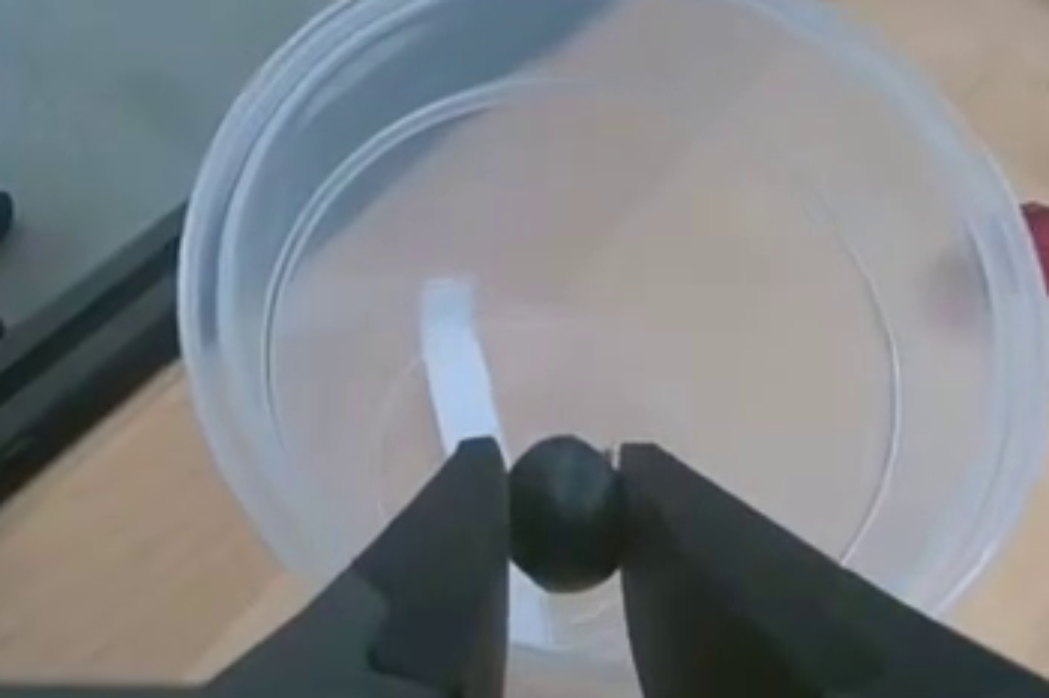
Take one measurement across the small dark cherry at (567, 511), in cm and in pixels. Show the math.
Physical size ≈ 1.6 cm
Edges: (567, 435), (567, 591)
Size in pixels = 591 − 435 = 156 px
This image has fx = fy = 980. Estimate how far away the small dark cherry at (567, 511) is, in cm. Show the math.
Distance = focal length × physical size ÷ size in pixels = 980 × 1.6 ÷ 156 = 10.1 cm
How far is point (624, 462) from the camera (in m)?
0.100
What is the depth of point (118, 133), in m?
1.120
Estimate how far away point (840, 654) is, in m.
0.063
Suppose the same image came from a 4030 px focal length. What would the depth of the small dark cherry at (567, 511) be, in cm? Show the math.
Distance = focal length × physical size ÷ size in pixels = 4030 × 1.6 ÷ 156 = 41.3 cm
